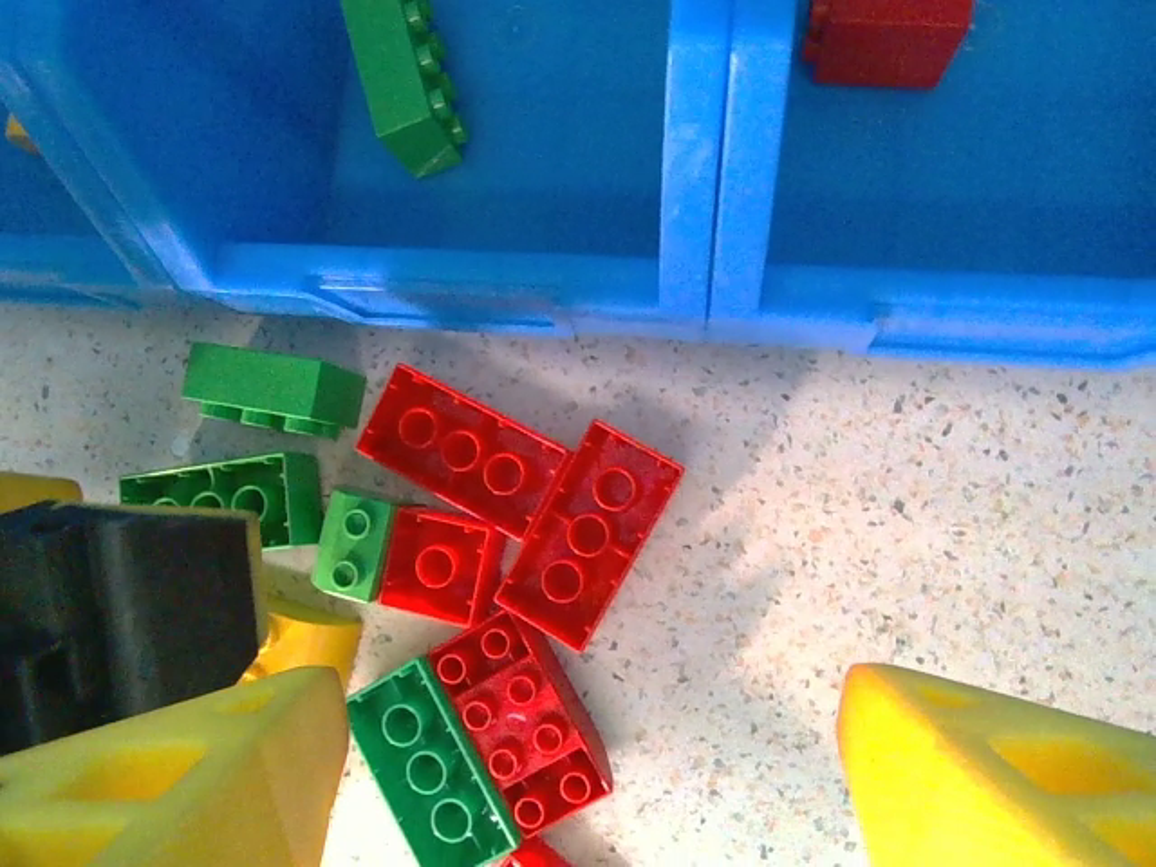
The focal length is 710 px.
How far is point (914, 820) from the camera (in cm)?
7.5
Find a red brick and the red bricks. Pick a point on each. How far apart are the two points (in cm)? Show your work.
Red brick: at (885, 37), depth ~ 20.5 cm
Red bricks: at (587, 531), depth ~ 21.5 cm
Gap across the image ~ 17.0 cm
Depth gap = 21.5 - 20.5 = 1.0 cm
Total distance = sqrt(gap across the image**2 + depth gap**2) = sqrt(17.0**2 + 1.0**2) = 17.0 cm
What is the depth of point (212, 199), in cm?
19.8
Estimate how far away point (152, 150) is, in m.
0.176
